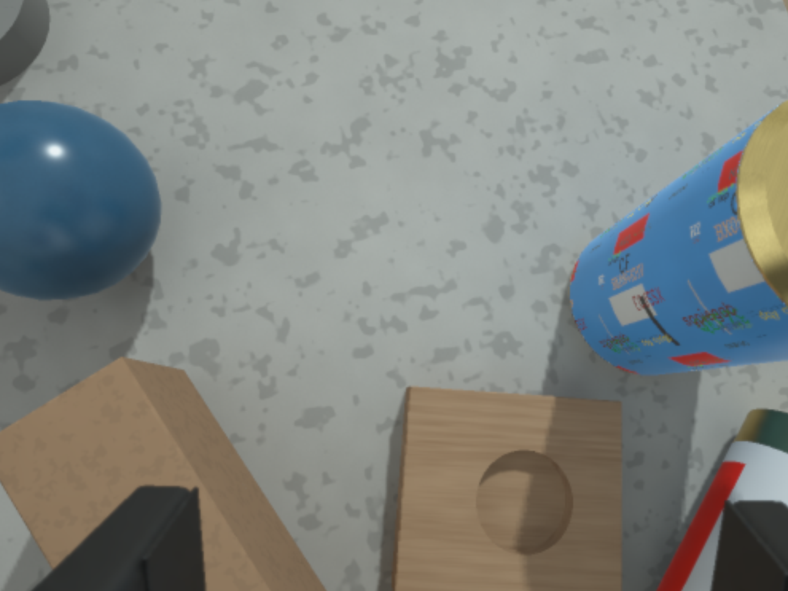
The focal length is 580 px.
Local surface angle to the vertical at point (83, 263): 24°
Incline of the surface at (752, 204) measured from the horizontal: 45°
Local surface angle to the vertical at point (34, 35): 0°
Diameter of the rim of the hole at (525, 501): 3.6cm
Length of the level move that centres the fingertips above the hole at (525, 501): 4.6cm
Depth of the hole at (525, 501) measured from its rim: 0.8cm
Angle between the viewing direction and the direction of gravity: 11°
